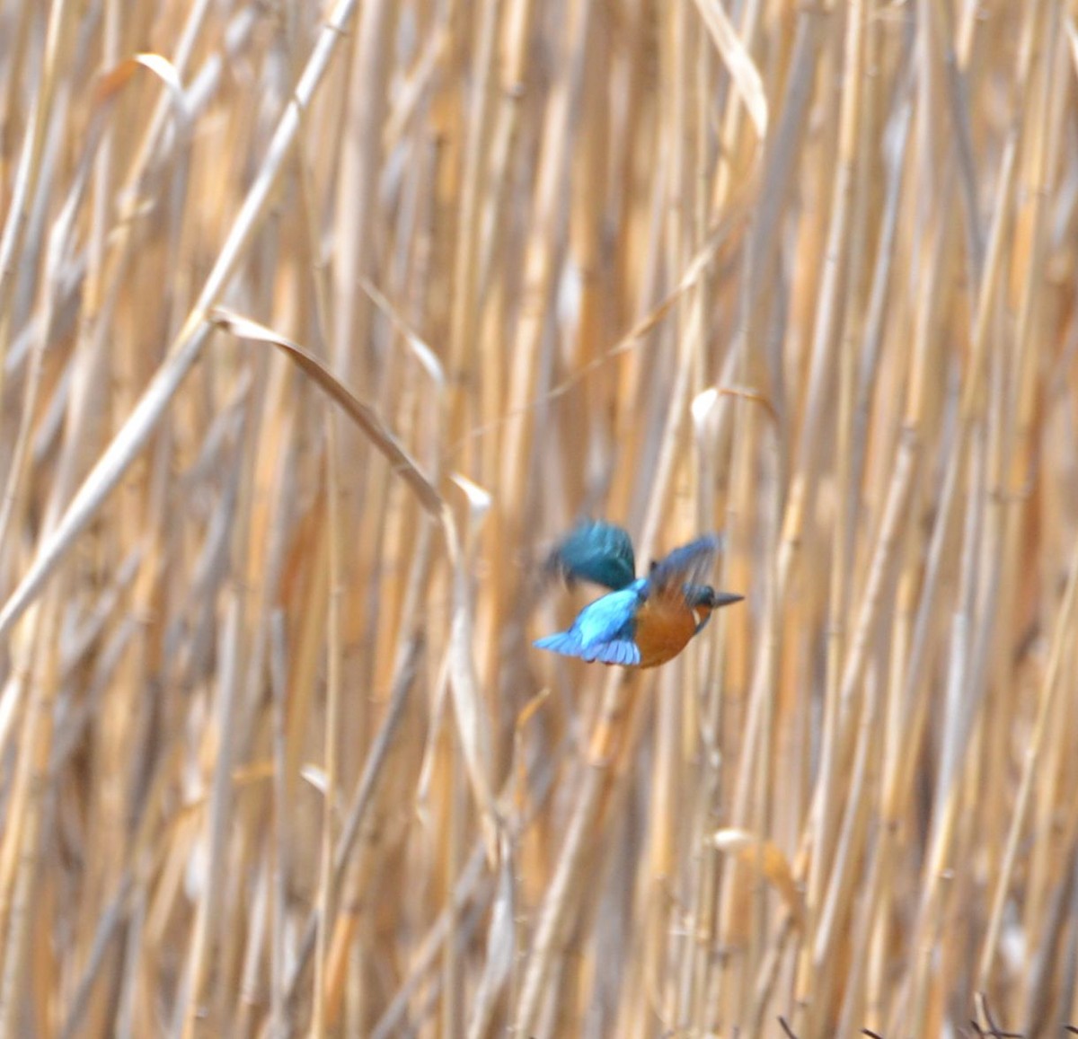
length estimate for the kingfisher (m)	0.14
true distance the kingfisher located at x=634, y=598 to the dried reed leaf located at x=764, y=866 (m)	0.64
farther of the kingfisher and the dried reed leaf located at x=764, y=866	dried reed leaf
